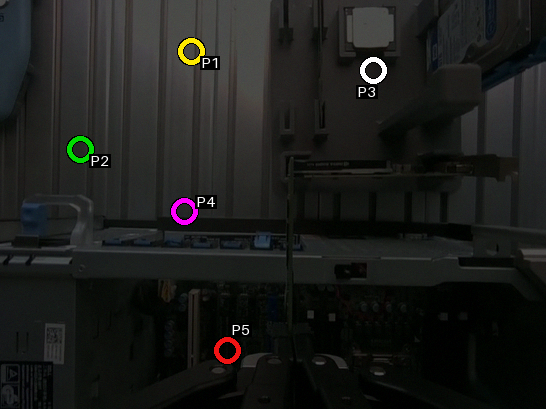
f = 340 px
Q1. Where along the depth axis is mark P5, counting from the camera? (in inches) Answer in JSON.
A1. {"result_in": 14.0}

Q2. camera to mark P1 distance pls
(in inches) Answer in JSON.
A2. {"result_in": 14.7}

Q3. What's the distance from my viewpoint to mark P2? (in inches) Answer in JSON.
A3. {"result_in": 14.8}

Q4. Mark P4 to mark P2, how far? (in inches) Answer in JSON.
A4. {"result_in": 5.5}

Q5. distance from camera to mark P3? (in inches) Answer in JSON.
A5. {"result_in": 14.4}

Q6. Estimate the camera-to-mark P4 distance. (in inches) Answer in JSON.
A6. {"result_in": 14.7}

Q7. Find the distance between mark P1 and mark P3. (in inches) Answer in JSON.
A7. {"result_in": 8.0}

